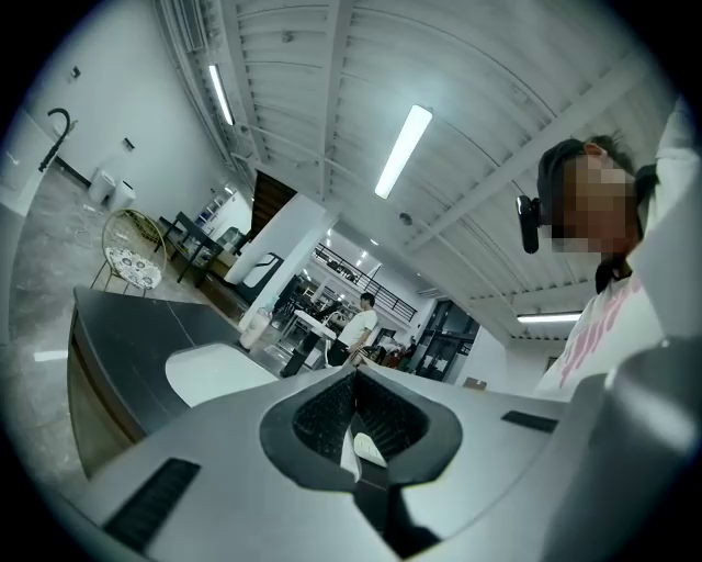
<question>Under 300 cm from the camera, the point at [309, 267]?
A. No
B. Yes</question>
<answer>A</answer>
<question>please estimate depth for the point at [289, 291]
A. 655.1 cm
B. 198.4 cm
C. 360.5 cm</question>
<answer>C</answer>
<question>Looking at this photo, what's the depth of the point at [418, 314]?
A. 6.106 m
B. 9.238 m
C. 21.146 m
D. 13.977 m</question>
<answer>A</answer>
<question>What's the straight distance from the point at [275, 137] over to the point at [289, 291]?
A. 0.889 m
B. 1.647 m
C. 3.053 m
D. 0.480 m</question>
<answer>C</answer>
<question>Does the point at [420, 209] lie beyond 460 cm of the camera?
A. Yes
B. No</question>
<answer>B</answer>
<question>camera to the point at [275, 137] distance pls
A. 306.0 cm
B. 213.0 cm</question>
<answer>B</answer>
